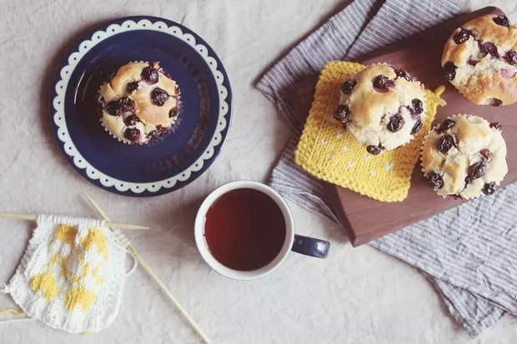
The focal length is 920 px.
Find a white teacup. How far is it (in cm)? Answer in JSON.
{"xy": [288, 243], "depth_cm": 80.7}
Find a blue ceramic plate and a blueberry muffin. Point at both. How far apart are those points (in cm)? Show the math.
Blue ceramic plate: at (165, 152), depth ≈ 84.1 cm
Blueberry muffin: at (382, 107), depth ≈ 79.2 cm
Difference in the image plane ≈ 19.6 cm
Depth difference = 84.1 - 79.2 = 4.9 cm
Total distance = √(difference in the image plane² + depth difference²) = √(19.6² + 4.9²) = 20.2 cm
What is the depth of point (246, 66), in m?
0.854
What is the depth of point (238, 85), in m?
0.853
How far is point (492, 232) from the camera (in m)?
0.855
